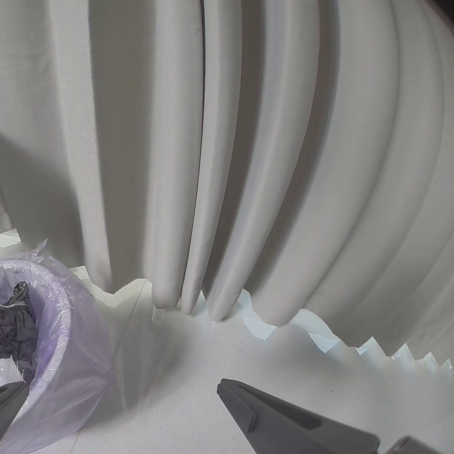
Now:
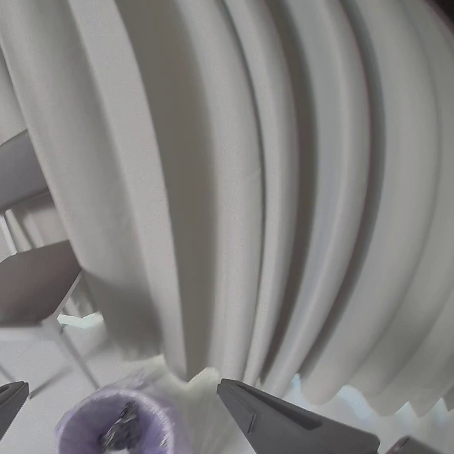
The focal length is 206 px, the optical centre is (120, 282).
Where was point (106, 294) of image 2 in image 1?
[12, 165]
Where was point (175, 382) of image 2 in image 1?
[99, 295]
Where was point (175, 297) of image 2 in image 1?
[90, 136]
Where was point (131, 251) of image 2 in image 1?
[46, 101]
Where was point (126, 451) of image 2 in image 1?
[12, 362]
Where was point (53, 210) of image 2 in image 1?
out of view
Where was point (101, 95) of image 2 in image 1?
out of view
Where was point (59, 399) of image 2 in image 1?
out of view
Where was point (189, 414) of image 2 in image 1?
[114, 330]
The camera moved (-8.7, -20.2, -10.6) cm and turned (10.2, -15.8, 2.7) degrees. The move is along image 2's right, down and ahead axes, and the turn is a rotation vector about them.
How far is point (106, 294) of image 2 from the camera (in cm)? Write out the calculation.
In image 1: (12, 165)
Lens distortion: too large to triangulate
Depth ≈ 57.2 cm
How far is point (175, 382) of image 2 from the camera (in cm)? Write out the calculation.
In image 1: (99, 295)
Lens distortion: too large to triangulate
Depth ≈ 62.4 cm
